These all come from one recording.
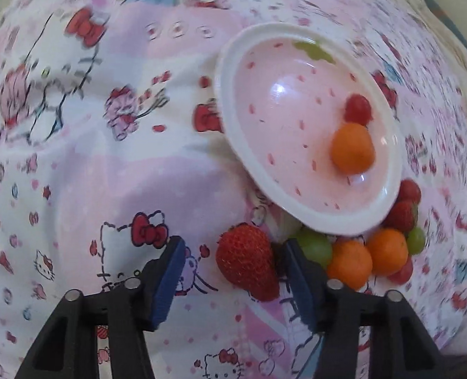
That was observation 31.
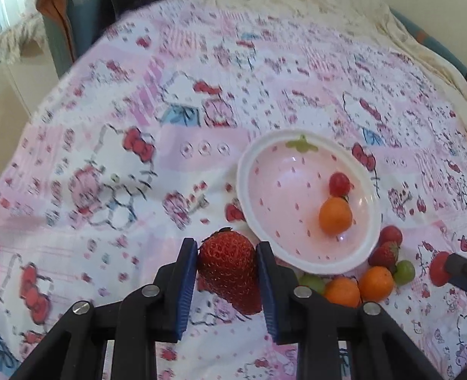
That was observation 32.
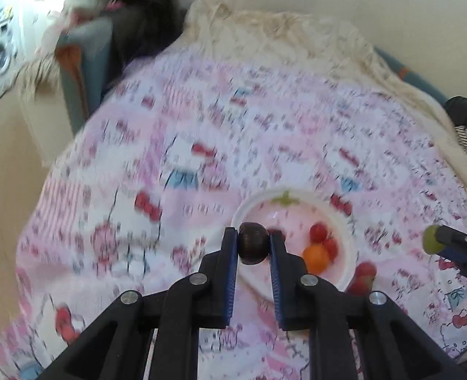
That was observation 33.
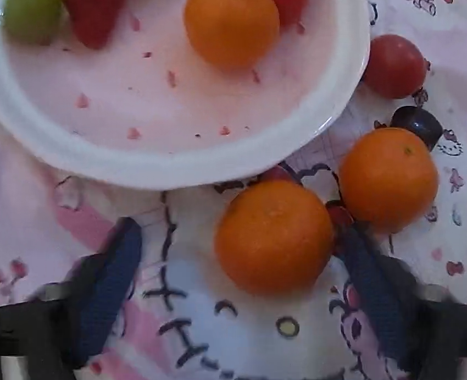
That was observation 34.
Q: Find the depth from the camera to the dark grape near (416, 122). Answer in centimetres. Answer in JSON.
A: {"answer_cm": 14.5}
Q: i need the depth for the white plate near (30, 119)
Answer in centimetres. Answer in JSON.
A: {"answer_cm": 11.3}
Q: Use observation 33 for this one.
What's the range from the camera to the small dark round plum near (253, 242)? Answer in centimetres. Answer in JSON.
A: {"answer_cm": 11.3}
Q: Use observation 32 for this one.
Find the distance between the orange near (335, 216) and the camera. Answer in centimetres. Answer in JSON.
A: {"answer_cm": 24.7}
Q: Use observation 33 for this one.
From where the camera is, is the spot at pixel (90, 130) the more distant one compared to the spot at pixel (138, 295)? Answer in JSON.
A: {"answer": true}
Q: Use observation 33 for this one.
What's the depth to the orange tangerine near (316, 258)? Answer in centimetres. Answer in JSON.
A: {"answer_cm": 28.6}
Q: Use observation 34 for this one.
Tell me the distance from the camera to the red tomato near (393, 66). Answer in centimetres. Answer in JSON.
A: {"answer_cm": 13.9}
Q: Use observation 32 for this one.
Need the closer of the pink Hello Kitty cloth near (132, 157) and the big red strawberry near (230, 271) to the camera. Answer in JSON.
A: {"answer": "big red strawberry"}
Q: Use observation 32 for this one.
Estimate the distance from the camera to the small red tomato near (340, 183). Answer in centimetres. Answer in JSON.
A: {"answer_cm": 28.4}
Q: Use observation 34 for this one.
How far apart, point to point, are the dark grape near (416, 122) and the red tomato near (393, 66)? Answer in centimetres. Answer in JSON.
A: {"answer_cm": 3.0}
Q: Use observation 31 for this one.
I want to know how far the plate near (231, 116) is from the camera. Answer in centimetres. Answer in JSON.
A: {"answer_cm": 12.9}
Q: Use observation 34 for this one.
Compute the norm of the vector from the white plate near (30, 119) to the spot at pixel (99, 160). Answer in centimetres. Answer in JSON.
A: {"answer_cm": 3.5}
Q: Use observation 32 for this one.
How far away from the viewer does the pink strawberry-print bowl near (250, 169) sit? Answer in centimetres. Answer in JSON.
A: {"answer_cm": 27.6}
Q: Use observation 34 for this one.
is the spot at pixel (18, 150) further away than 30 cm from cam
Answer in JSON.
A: {"answer": false}
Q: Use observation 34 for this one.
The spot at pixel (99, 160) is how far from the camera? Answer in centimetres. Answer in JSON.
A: {"answer_cm": 11.4}
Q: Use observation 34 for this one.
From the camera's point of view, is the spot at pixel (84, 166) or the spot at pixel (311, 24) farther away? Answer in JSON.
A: {"answer": "spot at pixel (311, 24)"}
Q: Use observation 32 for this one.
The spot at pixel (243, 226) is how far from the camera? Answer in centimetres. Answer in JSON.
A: {"answer_cm": 24.2}
